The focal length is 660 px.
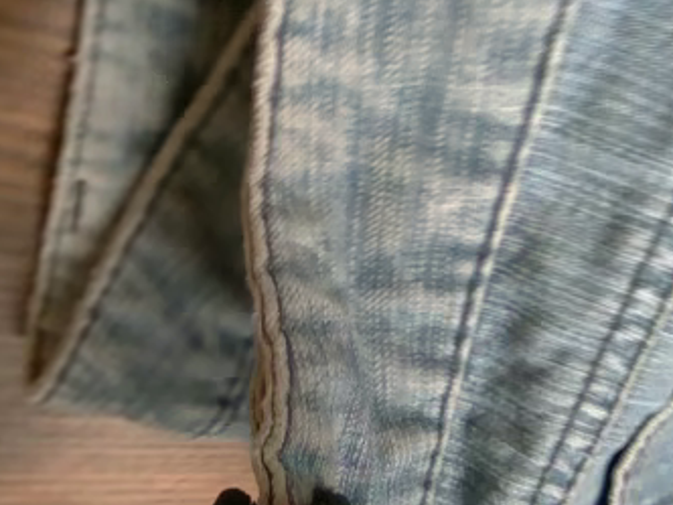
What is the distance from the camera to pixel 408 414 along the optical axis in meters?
0.171

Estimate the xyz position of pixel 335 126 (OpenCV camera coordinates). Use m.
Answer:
(-0.001, -0.025, 0.135)

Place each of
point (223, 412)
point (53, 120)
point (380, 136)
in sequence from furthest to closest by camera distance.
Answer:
1. point (223, 412)
2. point (380, 136)
3. point (53, 120)

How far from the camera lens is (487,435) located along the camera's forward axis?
0.602 feet

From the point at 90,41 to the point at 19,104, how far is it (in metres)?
0.017

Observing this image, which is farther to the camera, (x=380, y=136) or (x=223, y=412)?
(x=223, y=412)

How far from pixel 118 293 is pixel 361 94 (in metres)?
0.065

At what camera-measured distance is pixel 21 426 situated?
0.475 feet

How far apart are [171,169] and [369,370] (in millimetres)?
69

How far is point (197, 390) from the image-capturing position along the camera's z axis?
15.3 centimetres

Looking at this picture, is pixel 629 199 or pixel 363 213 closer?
pixel 363 213

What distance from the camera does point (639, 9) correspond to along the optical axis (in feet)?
0.507

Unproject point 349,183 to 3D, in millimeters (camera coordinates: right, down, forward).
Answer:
(2, -14, 140)

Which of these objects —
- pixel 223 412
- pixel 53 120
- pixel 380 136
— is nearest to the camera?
pixel 53 120

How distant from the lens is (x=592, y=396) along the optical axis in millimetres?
193

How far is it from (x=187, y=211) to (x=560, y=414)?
0.123 metres

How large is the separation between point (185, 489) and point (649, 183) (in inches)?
5.69

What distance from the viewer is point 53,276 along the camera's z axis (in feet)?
0.430

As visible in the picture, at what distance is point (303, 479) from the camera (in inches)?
3.48

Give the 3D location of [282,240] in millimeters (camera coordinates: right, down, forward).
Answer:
(-11, -2, 138)

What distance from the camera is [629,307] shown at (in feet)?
0.609

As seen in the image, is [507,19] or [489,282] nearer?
[507,19]

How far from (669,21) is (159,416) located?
15.1 cm
